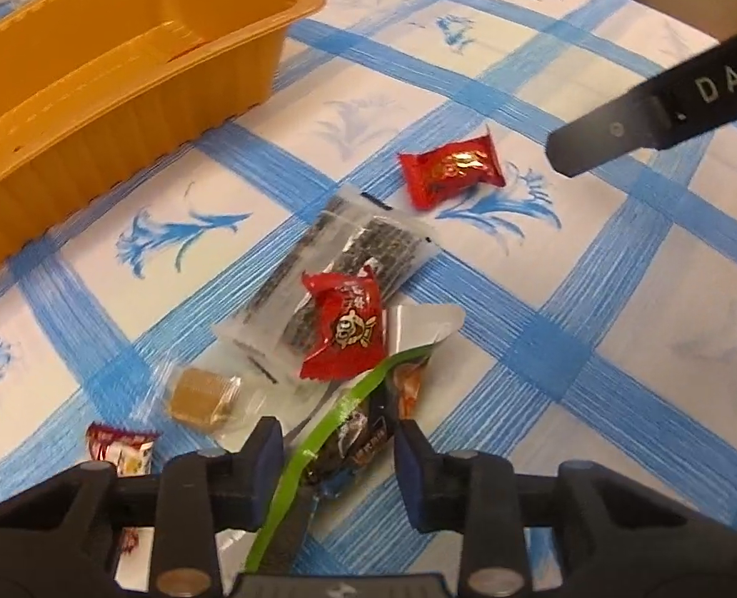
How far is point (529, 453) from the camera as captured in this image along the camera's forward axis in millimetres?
173

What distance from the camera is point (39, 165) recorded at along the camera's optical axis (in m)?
0.209

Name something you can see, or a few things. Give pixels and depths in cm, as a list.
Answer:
- green-edged snack packet (348,442): 15.1 cm

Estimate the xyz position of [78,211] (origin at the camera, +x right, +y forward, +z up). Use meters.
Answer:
(-0.156, 0.256, 0.048)

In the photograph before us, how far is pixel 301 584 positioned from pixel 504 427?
0.132m

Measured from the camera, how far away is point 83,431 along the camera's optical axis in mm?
185

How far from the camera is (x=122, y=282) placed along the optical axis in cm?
22.7

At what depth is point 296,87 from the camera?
0.995 ft

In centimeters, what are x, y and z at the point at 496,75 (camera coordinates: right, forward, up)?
(7.9, 30.0, 13.6)

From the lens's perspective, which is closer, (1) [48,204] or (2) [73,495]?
(2) [73,495]

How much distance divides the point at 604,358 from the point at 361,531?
0.364 ft

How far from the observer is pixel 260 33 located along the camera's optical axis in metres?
0.232

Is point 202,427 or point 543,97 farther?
point 543,97

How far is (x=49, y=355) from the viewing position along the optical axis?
206mm

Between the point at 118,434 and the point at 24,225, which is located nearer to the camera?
the point at 118,434

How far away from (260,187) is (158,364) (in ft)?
0.334

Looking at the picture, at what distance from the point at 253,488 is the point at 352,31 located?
332mm

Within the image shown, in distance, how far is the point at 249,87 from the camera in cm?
27.7
